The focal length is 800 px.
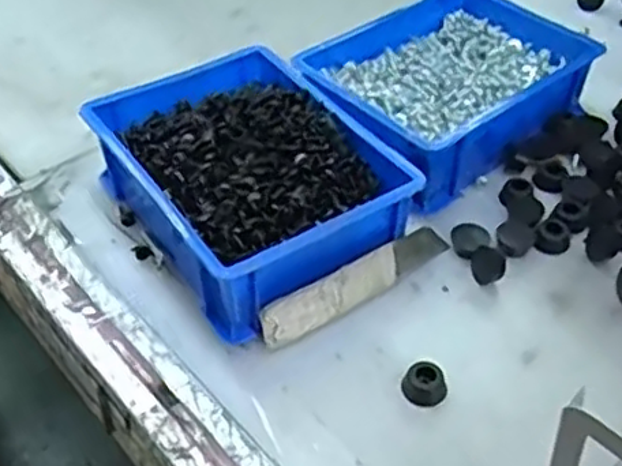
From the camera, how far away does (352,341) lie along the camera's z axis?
1.547ft

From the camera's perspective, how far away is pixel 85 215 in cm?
54.5

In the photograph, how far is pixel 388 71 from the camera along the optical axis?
604mm

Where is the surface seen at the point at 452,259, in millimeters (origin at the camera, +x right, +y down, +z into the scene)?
(91, 17, 516)

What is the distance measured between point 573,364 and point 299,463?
167 millimetres

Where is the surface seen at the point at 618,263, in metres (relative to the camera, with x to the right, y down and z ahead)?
(0.193, 0.019, 0.498)

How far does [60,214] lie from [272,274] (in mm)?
183

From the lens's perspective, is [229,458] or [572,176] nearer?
[229,458]

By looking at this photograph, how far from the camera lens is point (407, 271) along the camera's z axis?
0.502 metres

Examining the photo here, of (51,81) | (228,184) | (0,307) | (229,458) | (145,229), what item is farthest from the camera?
(0,307)

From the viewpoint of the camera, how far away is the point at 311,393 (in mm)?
446

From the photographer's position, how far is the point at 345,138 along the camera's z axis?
50.6cm

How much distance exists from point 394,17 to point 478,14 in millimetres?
74

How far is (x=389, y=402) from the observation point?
0.441 m

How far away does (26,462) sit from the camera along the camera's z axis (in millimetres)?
1226

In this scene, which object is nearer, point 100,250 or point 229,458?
point 229,458

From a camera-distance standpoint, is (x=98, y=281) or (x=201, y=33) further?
(x=201, y=33)

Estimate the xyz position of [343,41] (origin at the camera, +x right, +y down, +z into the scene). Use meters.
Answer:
(0.024, -0.145, 0.602)

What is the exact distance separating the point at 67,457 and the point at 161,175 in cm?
86.8

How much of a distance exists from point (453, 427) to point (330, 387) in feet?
0.232

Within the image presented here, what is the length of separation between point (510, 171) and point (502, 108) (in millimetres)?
56

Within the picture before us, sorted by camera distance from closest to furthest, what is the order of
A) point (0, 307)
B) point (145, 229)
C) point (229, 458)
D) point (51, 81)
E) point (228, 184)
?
point (229, 458) → point (228, 184) → point (145, 229) → point (51, 81) → point (0, 307)

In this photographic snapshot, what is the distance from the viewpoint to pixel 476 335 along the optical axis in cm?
47.3
